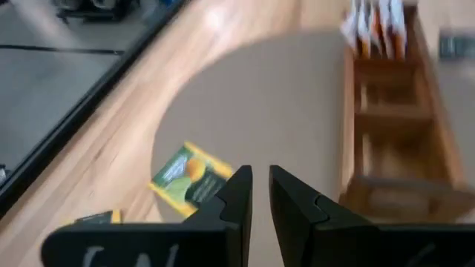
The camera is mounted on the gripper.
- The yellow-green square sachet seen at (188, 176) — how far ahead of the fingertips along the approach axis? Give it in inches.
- Estimated 5.0 in.
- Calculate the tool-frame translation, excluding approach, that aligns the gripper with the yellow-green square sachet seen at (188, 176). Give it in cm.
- You'd move 6.4 cm left and 7.2 cm down.
